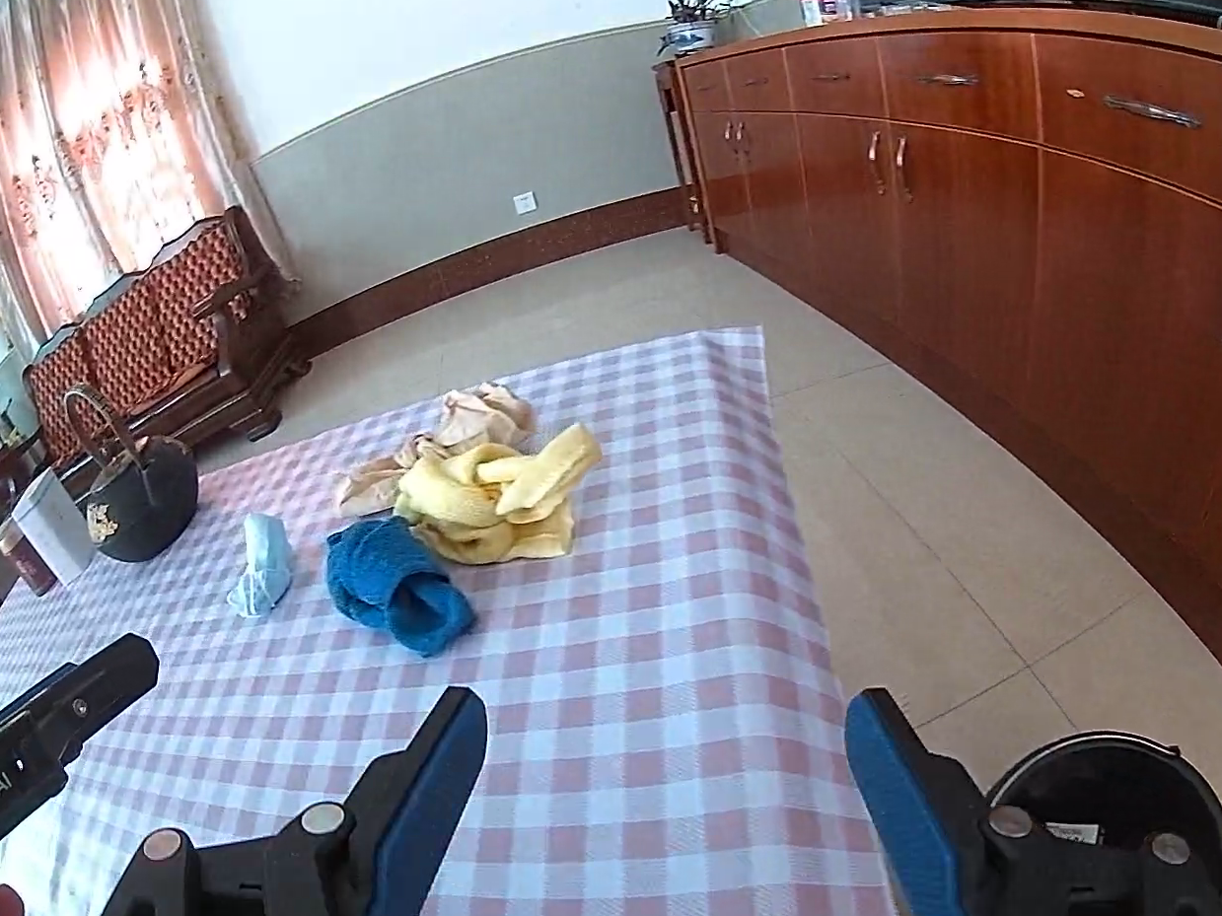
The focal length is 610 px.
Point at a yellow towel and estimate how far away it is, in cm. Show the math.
Location: (489, 504)
Opposite edges: (489, 441), (513, 558)
Apparent size = √((513 - 489)² + (558 - 441)²) = 119 px
Physical size ≈ 6.4 cm
Depth = focal length · physical size / apparent size = 610 · 6.4 / 119 = 32.8 cm
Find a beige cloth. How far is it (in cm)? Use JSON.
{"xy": [478, 415], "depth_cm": 37.1}
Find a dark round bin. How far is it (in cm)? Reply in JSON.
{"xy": [1130, 785], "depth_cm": 35.9}
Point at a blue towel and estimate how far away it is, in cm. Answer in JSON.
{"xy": [386, 580], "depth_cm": 26.9}
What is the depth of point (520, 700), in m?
0.249
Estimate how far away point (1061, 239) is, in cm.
63.0
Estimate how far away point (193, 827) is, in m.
0.220
